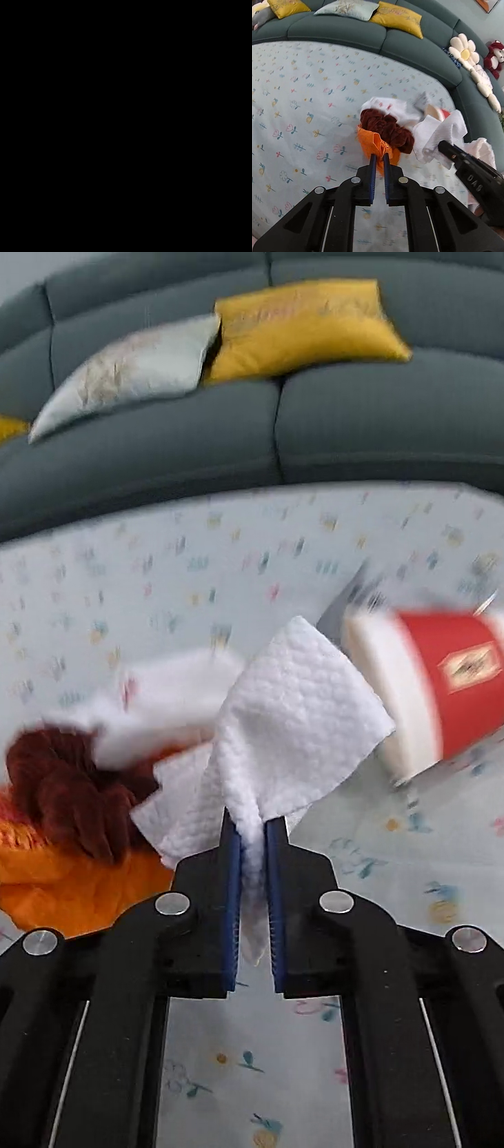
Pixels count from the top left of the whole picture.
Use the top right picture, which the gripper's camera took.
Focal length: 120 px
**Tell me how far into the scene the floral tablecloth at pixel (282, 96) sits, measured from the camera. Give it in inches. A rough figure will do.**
approx. 7 in

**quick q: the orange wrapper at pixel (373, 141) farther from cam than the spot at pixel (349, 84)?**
no

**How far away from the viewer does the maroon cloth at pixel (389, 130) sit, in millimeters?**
approx. 149 mm

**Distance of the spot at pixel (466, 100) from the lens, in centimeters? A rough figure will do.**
approx. 69 cm

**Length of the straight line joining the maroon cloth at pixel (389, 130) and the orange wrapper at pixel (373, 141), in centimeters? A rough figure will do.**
approx. 4 cm

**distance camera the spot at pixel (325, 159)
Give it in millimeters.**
approx. 174 mm

